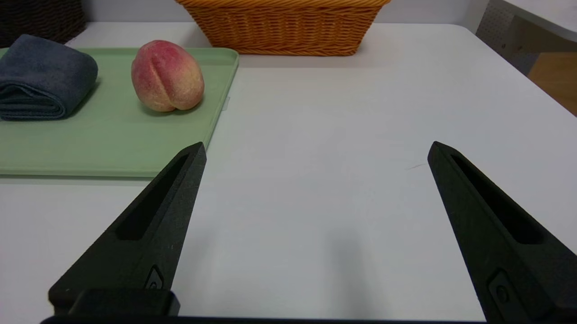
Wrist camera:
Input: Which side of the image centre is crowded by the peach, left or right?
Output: left
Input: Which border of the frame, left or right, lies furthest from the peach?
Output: right
